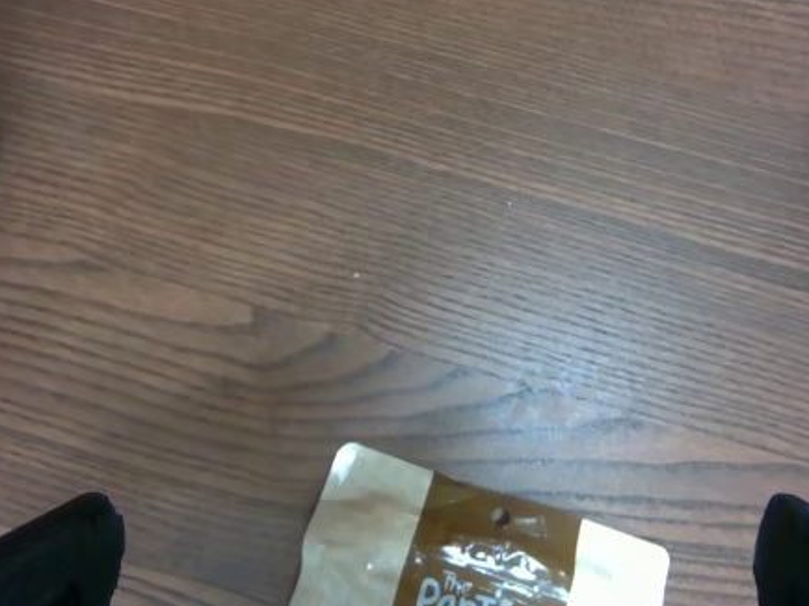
To aim straight at the packet, how far up or down in the gripper frame should the gripper travel (centimeters)? 13.0 cm down in the tool frame.
From the jaws, how far left or right is the packet (centimeters)? My estimate is 1.0 cm to the right.
Would moving the gripper 9 cm in its pointing direction leave it still before the packet? (Y/N) Y
